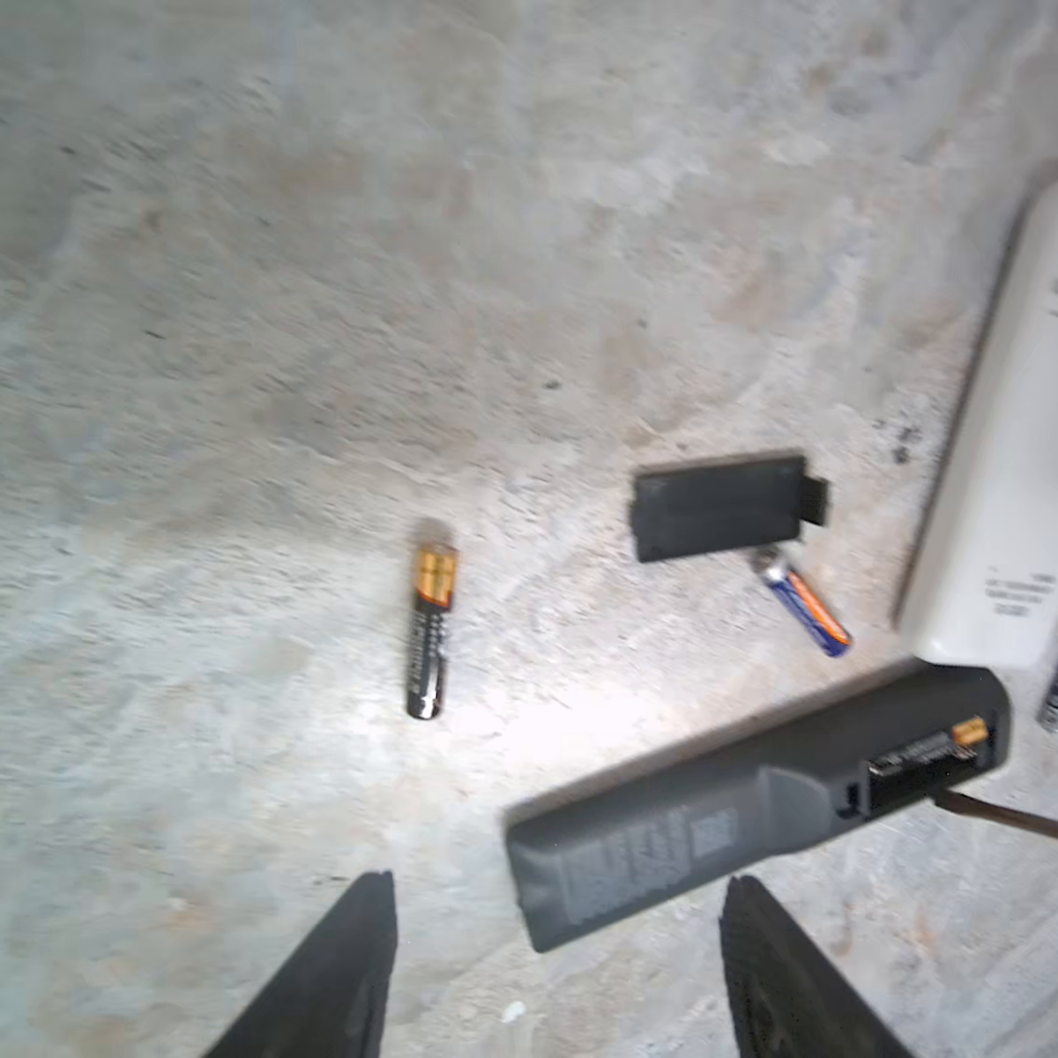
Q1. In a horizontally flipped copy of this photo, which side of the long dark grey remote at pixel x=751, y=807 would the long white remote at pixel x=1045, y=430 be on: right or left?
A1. Left.

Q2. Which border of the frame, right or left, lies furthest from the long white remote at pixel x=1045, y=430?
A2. Left.

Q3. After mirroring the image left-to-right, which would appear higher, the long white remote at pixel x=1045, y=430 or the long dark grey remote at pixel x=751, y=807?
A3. The long white remote.

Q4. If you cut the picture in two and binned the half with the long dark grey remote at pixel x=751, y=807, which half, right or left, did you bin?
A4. Right.

